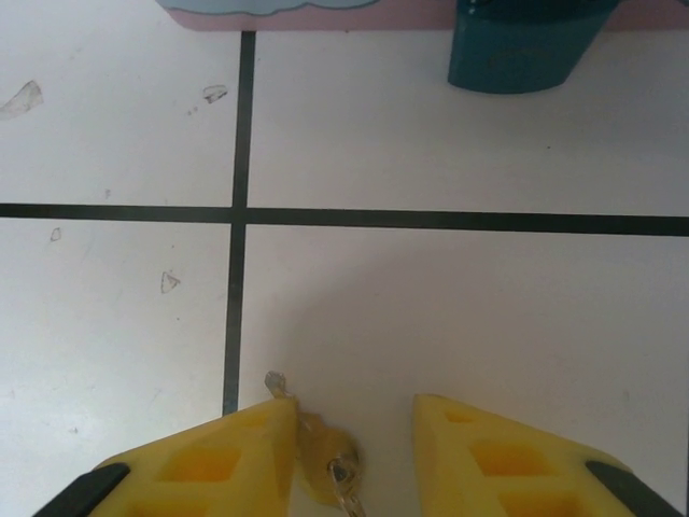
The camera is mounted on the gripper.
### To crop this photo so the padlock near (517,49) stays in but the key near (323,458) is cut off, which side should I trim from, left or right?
Left

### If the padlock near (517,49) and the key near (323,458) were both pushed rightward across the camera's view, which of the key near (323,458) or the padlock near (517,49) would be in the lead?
The padlock

